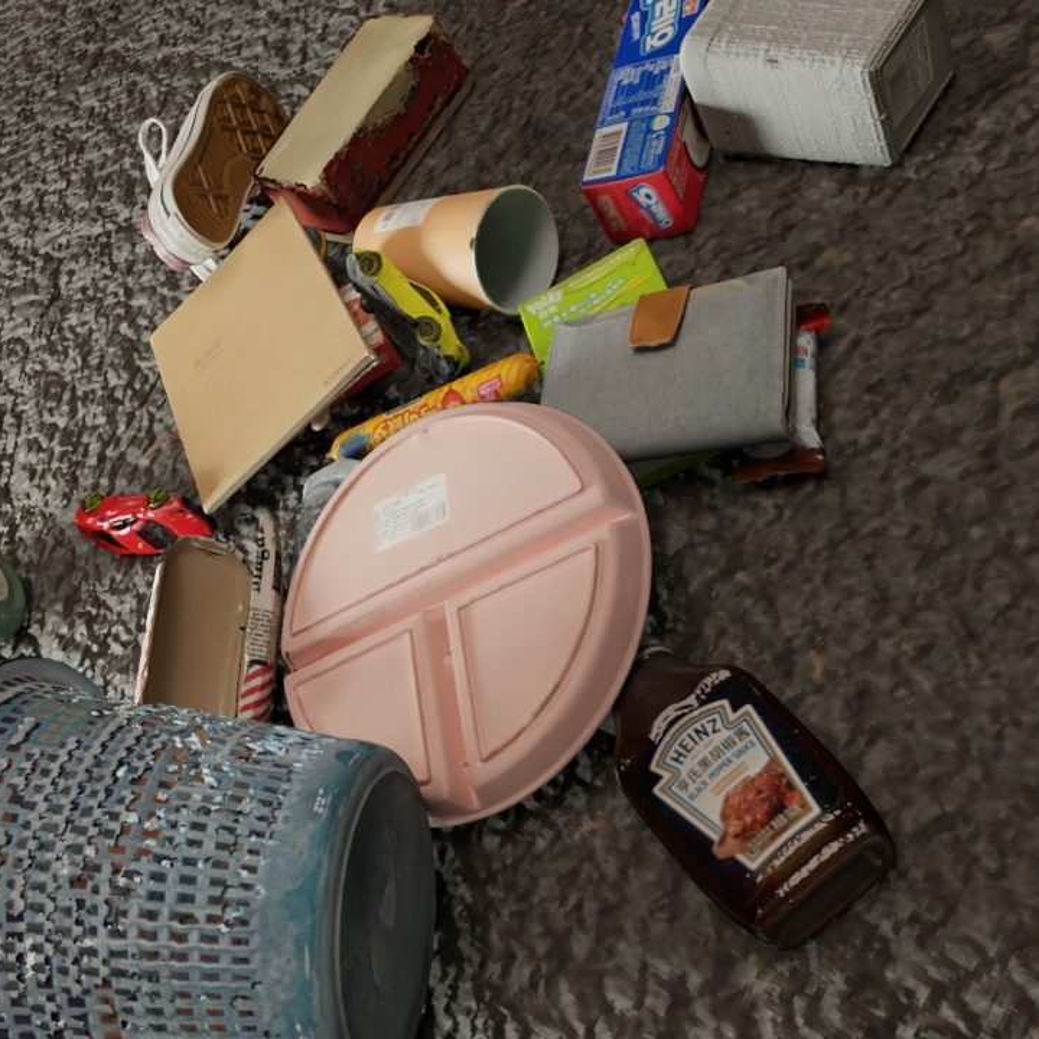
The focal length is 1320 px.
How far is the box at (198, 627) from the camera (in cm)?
76.7
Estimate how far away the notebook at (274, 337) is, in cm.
89.8
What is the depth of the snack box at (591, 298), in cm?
74.6
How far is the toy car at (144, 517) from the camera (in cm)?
88.4
